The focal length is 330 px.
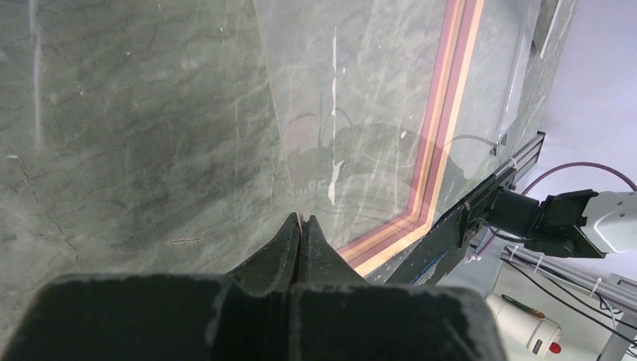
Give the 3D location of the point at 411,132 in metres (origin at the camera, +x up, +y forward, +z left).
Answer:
(0.042, 0.277, -0.080)

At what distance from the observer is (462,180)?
411mm

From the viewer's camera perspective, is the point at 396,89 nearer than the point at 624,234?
Yes

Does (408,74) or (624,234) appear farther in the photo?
(624,234)

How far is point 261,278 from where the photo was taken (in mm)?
76

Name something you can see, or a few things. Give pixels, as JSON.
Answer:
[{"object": "faint clear sheet", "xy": [353, 113]}]

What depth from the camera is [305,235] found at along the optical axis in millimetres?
112

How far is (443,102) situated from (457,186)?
14.6cm

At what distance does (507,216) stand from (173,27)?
511 mm

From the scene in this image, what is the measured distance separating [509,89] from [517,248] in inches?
20.59

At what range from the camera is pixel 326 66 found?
0.18 metres

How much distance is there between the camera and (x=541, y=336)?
0.75 meters

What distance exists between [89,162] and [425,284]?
15.97 inches

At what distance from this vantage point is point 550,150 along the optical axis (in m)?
0.67

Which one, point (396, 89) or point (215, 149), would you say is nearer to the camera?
point (215, 149)

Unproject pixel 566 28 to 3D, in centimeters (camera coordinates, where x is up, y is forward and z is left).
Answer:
(25.9, 54.1, -42.0)

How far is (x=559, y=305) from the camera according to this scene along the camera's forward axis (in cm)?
75.9

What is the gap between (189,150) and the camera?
14.3 cm
